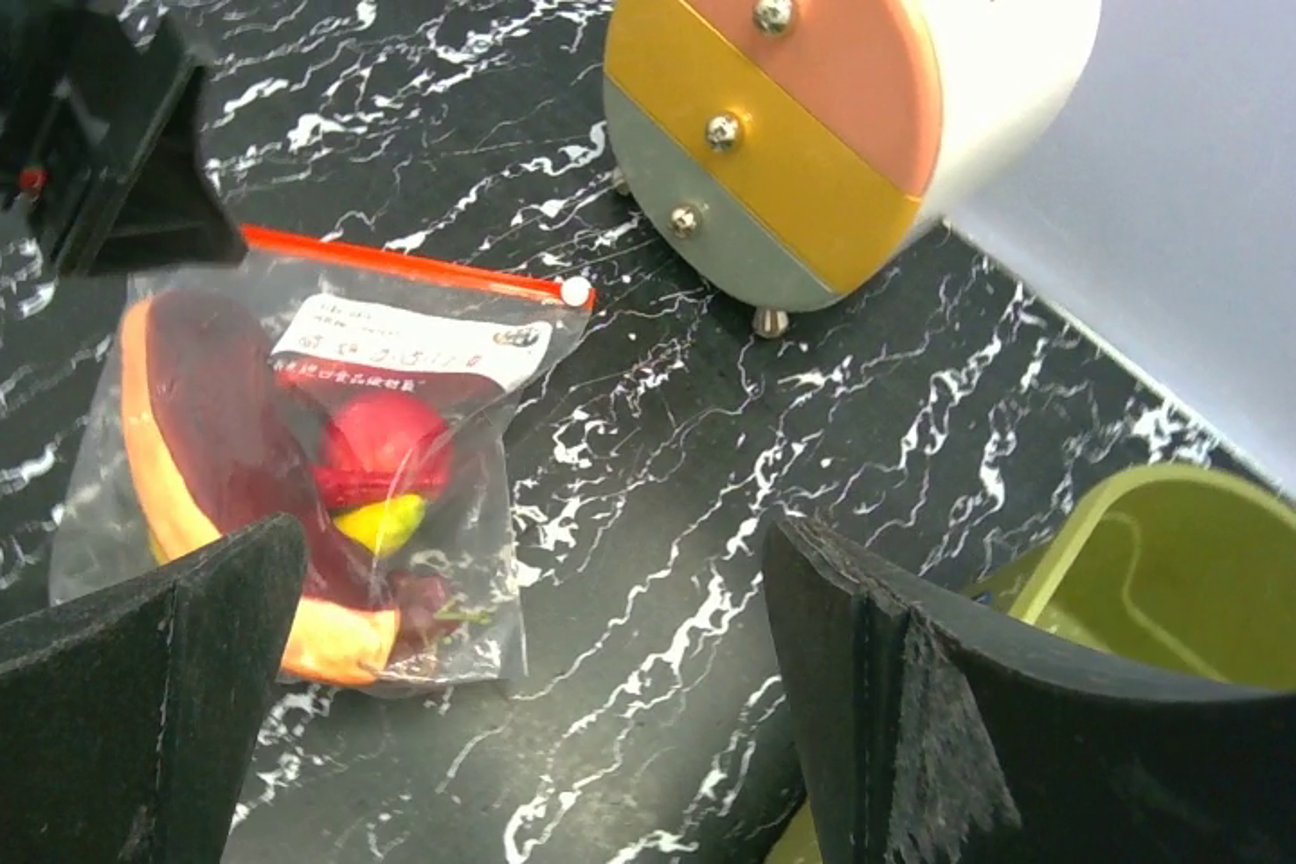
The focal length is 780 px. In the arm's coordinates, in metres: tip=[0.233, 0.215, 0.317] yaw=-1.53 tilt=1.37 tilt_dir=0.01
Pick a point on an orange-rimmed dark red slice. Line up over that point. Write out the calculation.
Orange-rimmed dark red slice: pixel (179, 459)
Where the gripper would land: (465, 740)
Offset right in the picture ~ -0.147 m
Offset up in the picture ~ 0.119 m
Picture right, in the arm's axes = (cos(yaw), sin(yaw)) = (cos(-1.53), sin(-1.53)) = (0.041, -0.999)
Picture up, in the arm's axes = (-sin(yaw), cos(yaw)) = (0.999, 0.041)
Move = offset right * picture right + offset up * picture up = -0.147 * (0.041, -0.999) + 0.119 * (0.999, 0.041) = (0.113, 0.152) m
New position = tip + move = (0.233, 0.215) + (0.113, 0.152) = (0.346, 0.367) m
Distance to move = sqrt(0.113**2 + 0.152**2) = 0.189 m
Lined up to begin with (within 0.02 m)? 0.189 >= 0.02, so no
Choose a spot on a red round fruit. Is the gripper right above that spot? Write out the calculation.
Red round fruit: pixel (386, 441)
Where the gripper would land: (465, 740)
Offset right in the picture ~ -0.049 m
Offset up in the picture ~ 0.131 m
Picture right, in the arm's axes = (cos(yaw), sin(yaw)) = (cos(-1.53), sin(-1.53)) = (0.041, -0.999)
Picture up, in the arm's axes = (-sin(yaw), cos(yaw)) = (0.999, 0.041)
Move = offset right * picture right + offset up * picture up = -0.049 * (0.041, -0.999) + 0.131 * (0.999, 0.041) = (0.129, 0.054) m
New position = tip + move = (0.233, 0.215) + (0.129, 0.054) = (0.362, 0.269) m
Distance to move = sqrt(0.129**2 + 0.054**2) = 0.140 m
Lined up (within 0.02 m)? 0.140 >= 0.02, so no
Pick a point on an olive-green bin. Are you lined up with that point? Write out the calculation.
Olive-green bin: pixel (1206, 576)
Where the gripper would land: (465, 740)
Offset right in the picture ~ 0.359 m
Offset up in the picture ~ 0.061 m
Picture right, in the arm's axes = (cos(yaw), sin(yaw)) = (cos(-1.53), sin(-1.53)) = (0.041, -0.999)
Picture up, in the arm's axes = (-sin(yaw), cos(yaw)) = (0.999, 0.041)
Move = offset right * picture right + offset up * picture up = 0.359 * (0.041, -0.999) + 0.061 * (0.999, 0.041) = (0.076, -0.356) m
New position = tip + move = (0.233, 0.215) + (0.076, -0.356) = (0.309, -0.141) m
Distance to move = sqrt(0.076**2 + (-0.356)**2) = 0.364 m
Lined up (within 0.02 m)? 0.364 >= 0.02, so no
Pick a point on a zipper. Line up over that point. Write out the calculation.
Zipper: pixel (407, 270)
Where the gripper would land: (465, 740)
Offset right in the picture ~ -0.048 m
Offset up in the picture ~ 0.248 m
Picture right, in the arm's axes = (cos(yaw), sin(yaw)) = (cos(-1.53), sin(-1.53)) = (0.041, -0.999)
Picture up, in the arm's axes = (-sin(yaw), cos(yaw)) = (0.999, 0.041)
Move = offset right * picture right + offset up * picture up = -0.048 * (0.041, -0.999) + 0.248 * (0.999, 0.041) = (0.246, 0.058) m
New position = tip + move = (0.233, 0.215) + (0.246, 0.058) = (0.479, 0.273) m
Distance to move = sqrt(0.246**2 + 0.058**2) = 0.253 m
Lined up to begin with (within 0.02 m)? 0.253 >= 0.02, so no
